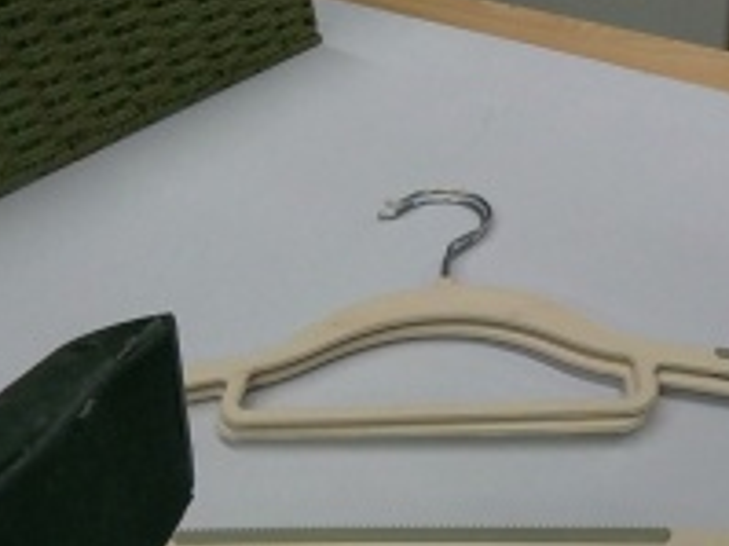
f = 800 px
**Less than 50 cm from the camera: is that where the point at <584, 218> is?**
yes

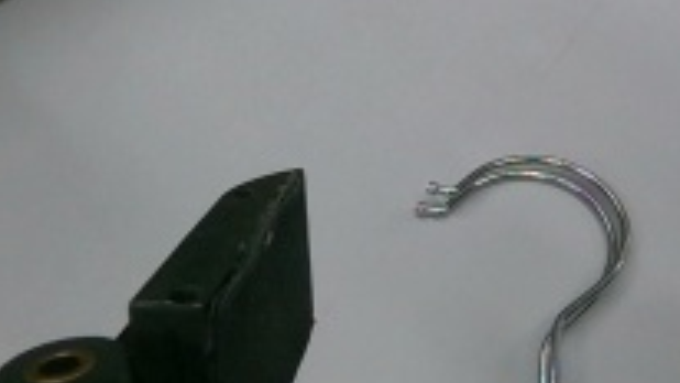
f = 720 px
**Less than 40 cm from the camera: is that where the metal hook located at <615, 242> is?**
yes

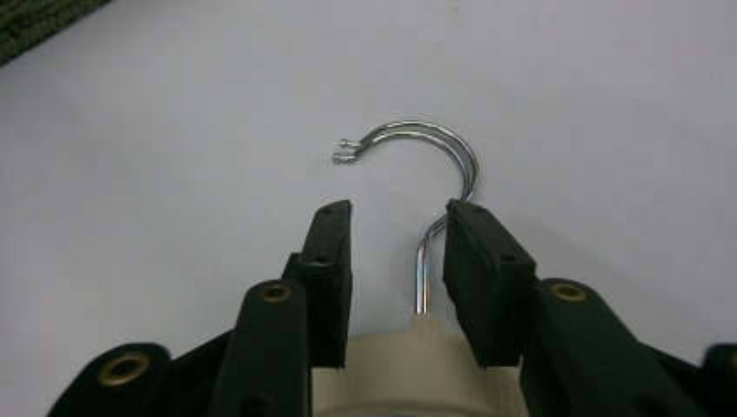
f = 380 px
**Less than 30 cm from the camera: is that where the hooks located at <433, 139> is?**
yes

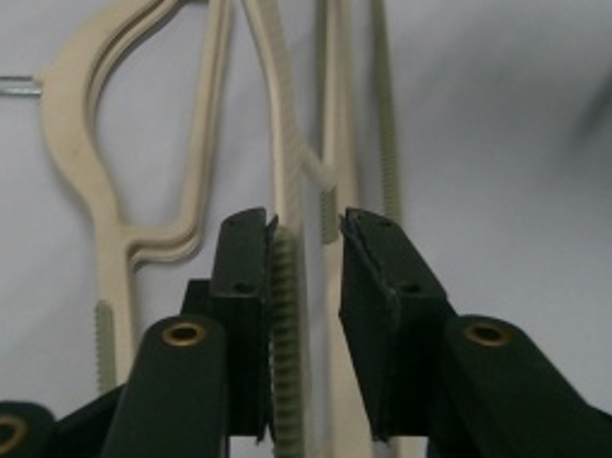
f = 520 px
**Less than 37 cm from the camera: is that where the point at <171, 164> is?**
yes

